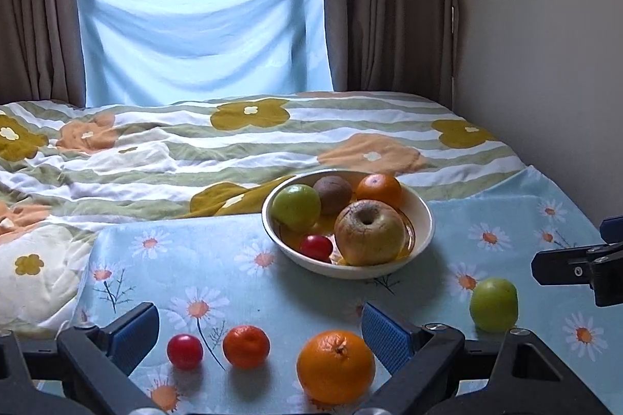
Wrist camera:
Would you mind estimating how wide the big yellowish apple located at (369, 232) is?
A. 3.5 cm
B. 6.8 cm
B.
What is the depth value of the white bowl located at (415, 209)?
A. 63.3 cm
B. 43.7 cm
B.
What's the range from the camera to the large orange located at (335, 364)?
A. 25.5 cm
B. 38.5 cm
A.
